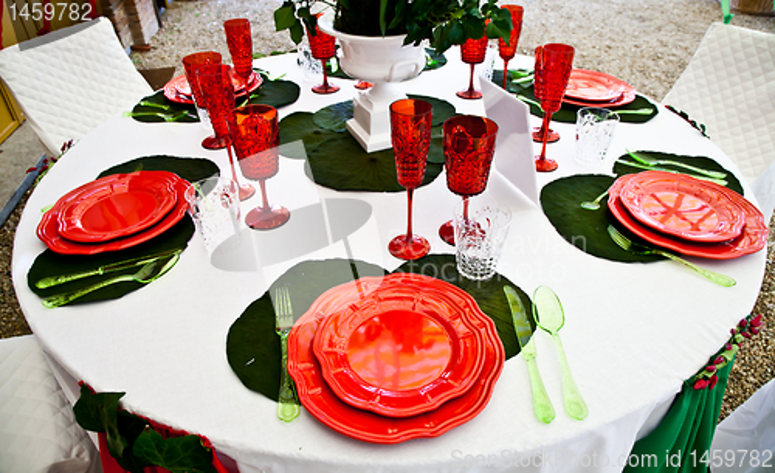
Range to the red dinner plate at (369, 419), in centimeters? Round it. About 72 cm.
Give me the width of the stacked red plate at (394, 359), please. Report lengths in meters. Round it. About 0.27 m.
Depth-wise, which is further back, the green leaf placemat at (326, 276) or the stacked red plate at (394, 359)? The green leaf placemat.
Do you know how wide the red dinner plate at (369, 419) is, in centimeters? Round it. About 24 cm.
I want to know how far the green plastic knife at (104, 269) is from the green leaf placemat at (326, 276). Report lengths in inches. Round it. About 13 in.
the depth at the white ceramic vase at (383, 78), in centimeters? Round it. About 121 cm.
